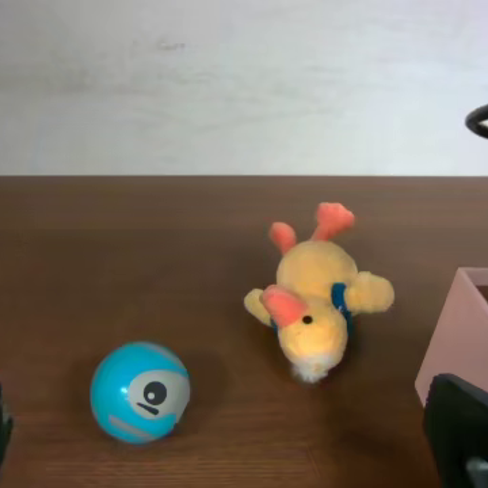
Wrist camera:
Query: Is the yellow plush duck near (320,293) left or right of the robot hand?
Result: The yellow plush duck near (320,293)? right.
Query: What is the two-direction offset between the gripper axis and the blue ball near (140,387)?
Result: The sideways and vertical offset from the gripper's axis to the blue ball near (140,387) is 4.4 centimetres to the left and 10.3 centimetres down.
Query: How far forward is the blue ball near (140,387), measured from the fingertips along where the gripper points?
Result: The blue ball near (140,387): 11.1 centimetres.
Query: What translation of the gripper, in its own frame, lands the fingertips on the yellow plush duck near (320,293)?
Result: It's 7.4 centimetres to the right, 10.3 centimetres down and 20.6 centimetres forward in the gripper's frame.
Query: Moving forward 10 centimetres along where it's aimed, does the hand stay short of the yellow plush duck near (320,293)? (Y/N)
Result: Y
